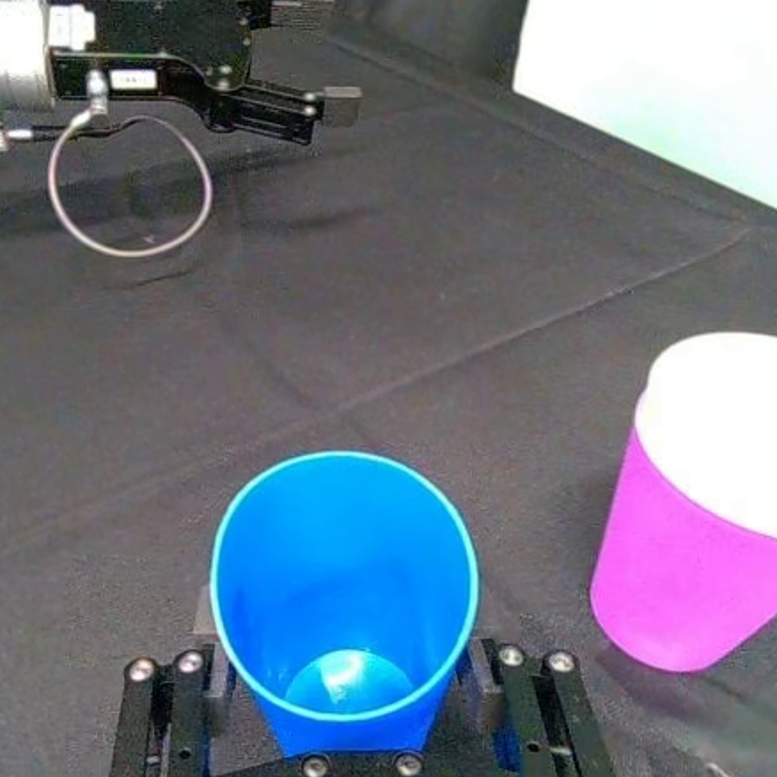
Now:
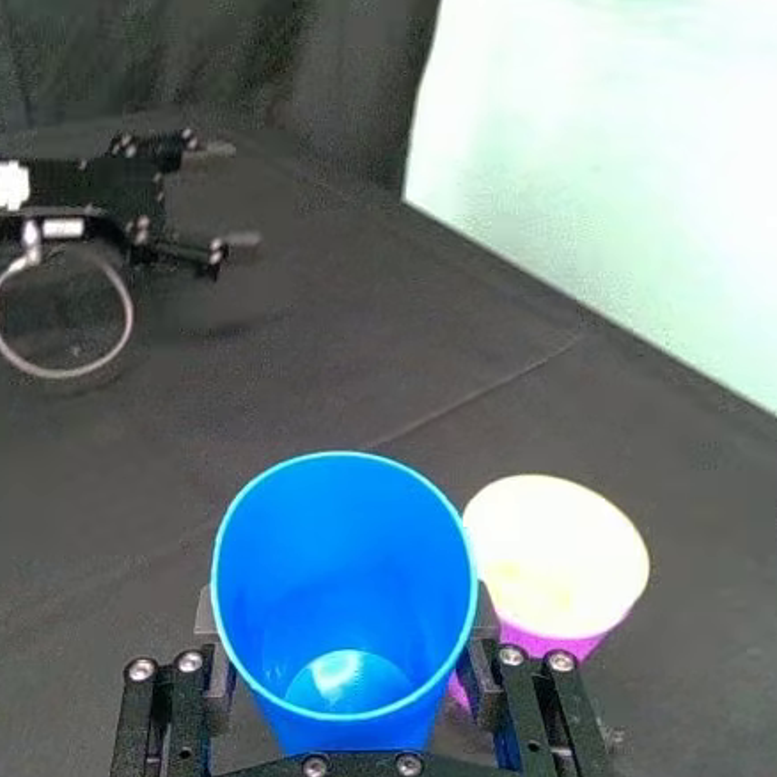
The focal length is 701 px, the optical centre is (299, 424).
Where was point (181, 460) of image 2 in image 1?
[264, 353]
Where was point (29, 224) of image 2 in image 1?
[95, 72]
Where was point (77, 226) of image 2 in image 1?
[149, 78]
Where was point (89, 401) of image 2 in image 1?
[161, 291]
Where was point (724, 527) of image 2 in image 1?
out of view
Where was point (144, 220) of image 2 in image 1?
[226, 68]
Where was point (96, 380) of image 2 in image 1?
[171, 265]
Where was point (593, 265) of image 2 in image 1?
[739, 180]
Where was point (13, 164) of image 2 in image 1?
[77, 7]
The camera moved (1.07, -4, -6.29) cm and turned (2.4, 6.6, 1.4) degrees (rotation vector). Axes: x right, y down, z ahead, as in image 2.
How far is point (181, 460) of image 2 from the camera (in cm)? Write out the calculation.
Same point in image 1: (264, 353)
Lens distortion: small
Without the rotation = (264, 353) rotated by (-2.4, -6.6, -1.4) degrees = (181, 384)
Shift in y = 384 − 460 = -76 px
Pixels from centre = 384 − 424 = -40 px
Depth = (focal length × move down − pixels from centre × move ahead) / shift = (701 × (-4) − (-40) × (-6.29)) / (-76) = (-2804 − 251.6) / (-76) = -3055.6 / (-76) = 40.2 cm
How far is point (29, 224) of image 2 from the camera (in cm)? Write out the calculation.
Same point in image 1: (95, 72)
Lens distortion: small
Without the rotation = (95, 72) rotated by (-2.4, -6.6, -1.4) degrees = (1, 100)
Shift in y = 100 − 224 = -124 px
Pixels from centre = 100 − 424 = -324 px
Depth = (focal length × move down − pixels from centre × move ahead) / shift = (701 × (-4) − (-324) × (-6.29)) / (-124) = (-2804 − 2037.96) / (-124) = -4841.96 / (-124) = 39.0 cm
